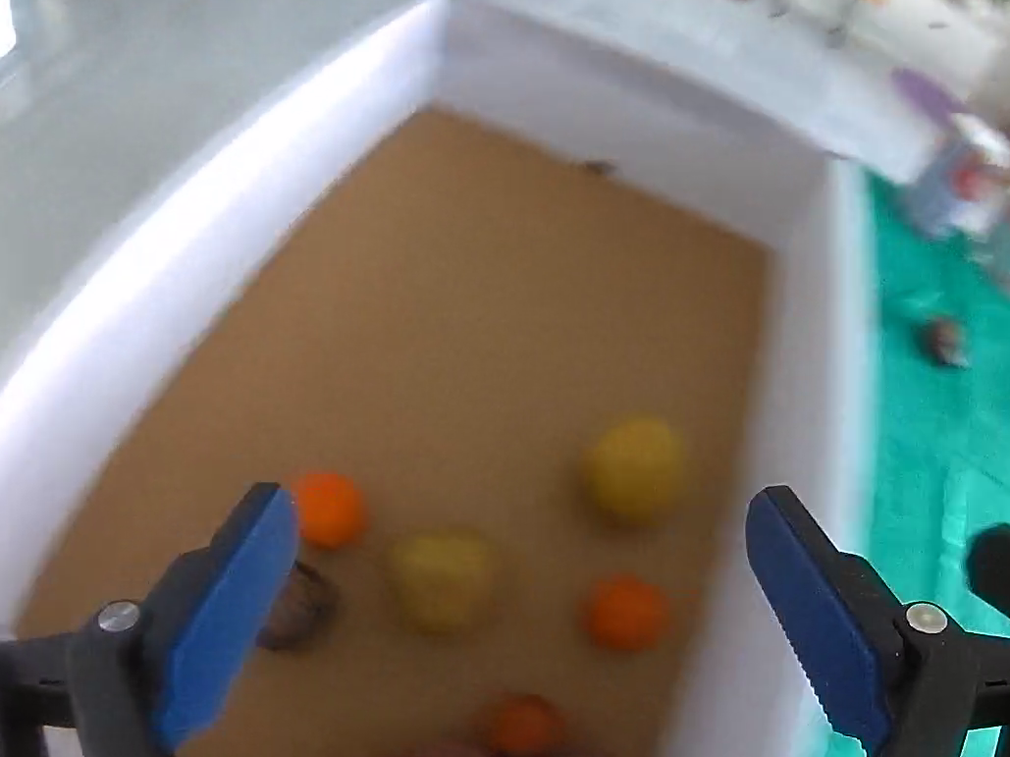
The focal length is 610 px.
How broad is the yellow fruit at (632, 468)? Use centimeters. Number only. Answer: 5.0
